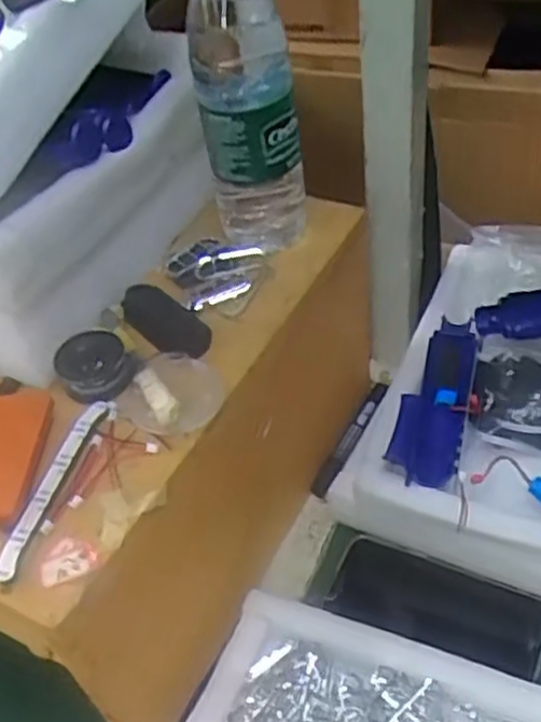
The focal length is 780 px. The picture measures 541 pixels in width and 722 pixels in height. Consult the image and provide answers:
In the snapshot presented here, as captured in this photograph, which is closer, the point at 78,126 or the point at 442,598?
the point at 78,126

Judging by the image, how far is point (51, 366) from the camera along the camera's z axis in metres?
0.49

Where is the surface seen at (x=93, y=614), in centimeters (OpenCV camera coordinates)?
(-9.2, 13.2, 41.0)

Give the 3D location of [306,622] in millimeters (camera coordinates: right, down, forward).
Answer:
(26, 184, 548)

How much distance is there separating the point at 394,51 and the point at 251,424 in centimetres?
28.3

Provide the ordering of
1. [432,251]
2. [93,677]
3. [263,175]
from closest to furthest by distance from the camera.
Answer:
[93,677] < [263,175] < [432,251]

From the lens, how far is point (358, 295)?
0.67m

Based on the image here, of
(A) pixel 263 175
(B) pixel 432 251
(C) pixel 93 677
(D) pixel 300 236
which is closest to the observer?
(C) pixel 93 677

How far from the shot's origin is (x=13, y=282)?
455 mm

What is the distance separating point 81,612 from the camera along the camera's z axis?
39.9 centimetres

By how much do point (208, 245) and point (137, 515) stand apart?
0.23 metres

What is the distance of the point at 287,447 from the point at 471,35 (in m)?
1.77

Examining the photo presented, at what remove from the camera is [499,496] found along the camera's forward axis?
0.55m

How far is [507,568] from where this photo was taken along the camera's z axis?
1.872 ft

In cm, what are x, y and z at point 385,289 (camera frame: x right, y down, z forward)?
(10.5, -6.6, 71.2)

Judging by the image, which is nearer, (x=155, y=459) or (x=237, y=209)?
(x=155, y=459)

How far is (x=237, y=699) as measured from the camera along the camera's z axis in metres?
0.52

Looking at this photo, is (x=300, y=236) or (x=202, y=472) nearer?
(x=202, y=472)

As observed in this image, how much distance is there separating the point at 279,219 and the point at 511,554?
0.30 meters

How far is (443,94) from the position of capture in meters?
1.15

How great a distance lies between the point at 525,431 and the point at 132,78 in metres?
0.41

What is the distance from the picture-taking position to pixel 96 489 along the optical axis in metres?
0.45

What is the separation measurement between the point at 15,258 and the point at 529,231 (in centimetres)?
47.2
